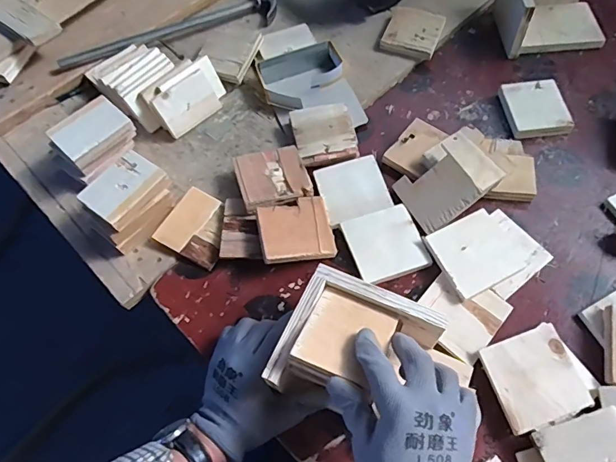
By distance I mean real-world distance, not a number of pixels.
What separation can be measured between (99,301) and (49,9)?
778mm

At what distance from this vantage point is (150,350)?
1211mm

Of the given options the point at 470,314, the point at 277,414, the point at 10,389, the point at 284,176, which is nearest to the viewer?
the point at 277,414

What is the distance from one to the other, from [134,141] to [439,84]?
1.542 ft

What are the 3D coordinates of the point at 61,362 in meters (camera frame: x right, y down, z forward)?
(-0.627, 0.336, 1.178)

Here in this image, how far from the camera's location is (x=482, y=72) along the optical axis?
693 mm

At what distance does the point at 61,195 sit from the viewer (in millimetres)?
636

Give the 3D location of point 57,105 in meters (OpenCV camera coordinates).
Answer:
(-0.380, -0.191, 0.706)

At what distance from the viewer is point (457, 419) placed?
1.133 feet

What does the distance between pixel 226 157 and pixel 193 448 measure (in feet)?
1.26

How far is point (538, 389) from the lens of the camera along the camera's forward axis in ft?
1.50

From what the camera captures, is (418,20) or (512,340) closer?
(512,340)

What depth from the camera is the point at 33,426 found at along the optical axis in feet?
3.46

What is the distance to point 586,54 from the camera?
2.285 ft

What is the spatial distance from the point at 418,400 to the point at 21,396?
44.58 inches

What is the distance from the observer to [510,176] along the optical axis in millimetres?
573

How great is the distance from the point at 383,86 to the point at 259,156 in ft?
0.78

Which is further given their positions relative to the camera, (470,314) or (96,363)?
(96,363)

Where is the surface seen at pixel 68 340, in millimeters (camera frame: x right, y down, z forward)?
(-623, 285, 1206)

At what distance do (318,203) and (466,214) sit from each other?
0.627 ft

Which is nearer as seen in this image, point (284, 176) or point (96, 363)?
point (284, 176)

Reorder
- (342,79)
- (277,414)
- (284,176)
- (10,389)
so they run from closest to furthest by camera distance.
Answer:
(277,414)
(284,176)
(342,79)
(10,389)

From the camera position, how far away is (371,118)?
0.67 metres
